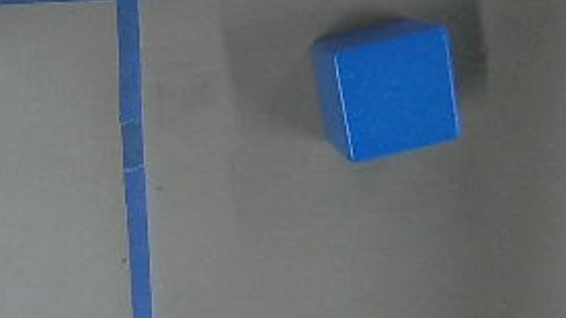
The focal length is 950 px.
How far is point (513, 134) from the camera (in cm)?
46.4
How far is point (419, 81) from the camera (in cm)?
40.4
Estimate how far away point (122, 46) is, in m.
0.443
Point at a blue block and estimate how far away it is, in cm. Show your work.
Position in the image: (384, 74)
Edge pixels: (377, 28), (397, 150)
Size in pixels = sqrt((397 - 377)^2 + (150 - 28)^2) = 124 px
Physical size: about 5.3 cm
Depth = focal length * physical size / size in pixels = 950 * 5.3 / 124 = 40.6 cm
